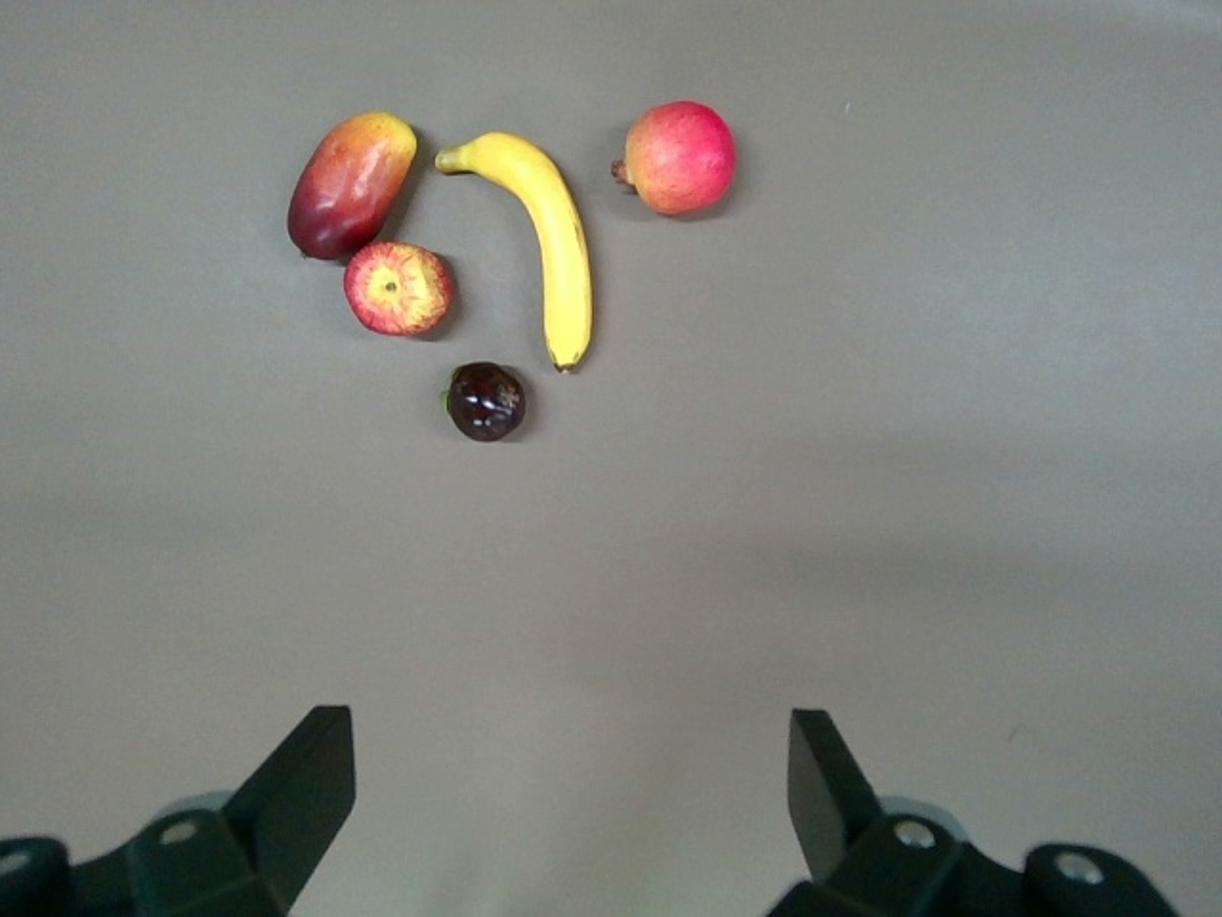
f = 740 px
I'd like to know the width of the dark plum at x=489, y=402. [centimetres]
Close to 6.1 cm.
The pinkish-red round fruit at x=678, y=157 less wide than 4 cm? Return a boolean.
False
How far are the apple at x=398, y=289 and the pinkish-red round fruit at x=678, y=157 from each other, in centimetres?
About 21.8 cm.
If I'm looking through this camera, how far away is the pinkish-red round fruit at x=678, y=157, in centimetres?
Approximately 50.1 cm.
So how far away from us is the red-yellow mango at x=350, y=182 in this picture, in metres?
It's about 0.532 m away.
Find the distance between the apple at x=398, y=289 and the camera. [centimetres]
Its depth is about 53.1 cm.
